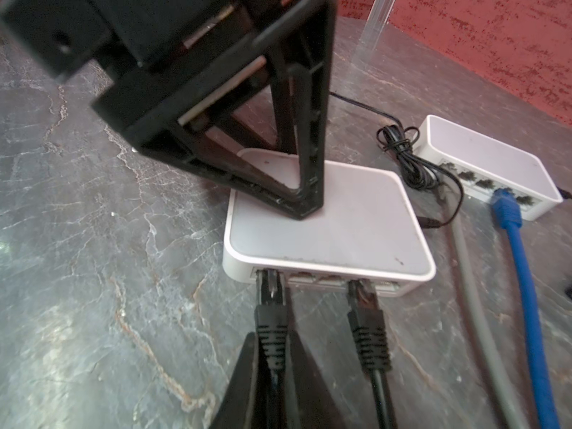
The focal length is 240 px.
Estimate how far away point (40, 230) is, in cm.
11.6
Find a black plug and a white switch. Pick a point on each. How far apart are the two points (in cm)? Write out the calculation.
Black plug: pixel (270, 297), depth ≈ 10.3 cm
White switch: pixel (330, 230), depth ≈ 11.8 cm
Offset in the image plane ≈ 3.9 cm
Depth offset = 11.8 - 10.3 = 1.5 cm
Distance = √(offset in the image plane² + depth offset²) = √(3.9² + 1.5²) = 4.2 cm
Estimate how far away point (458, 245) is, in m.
0.154
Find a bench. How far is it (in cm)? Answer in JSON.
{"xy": [40, 222], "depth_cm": 11.8}
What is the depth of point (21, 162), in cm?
13.8
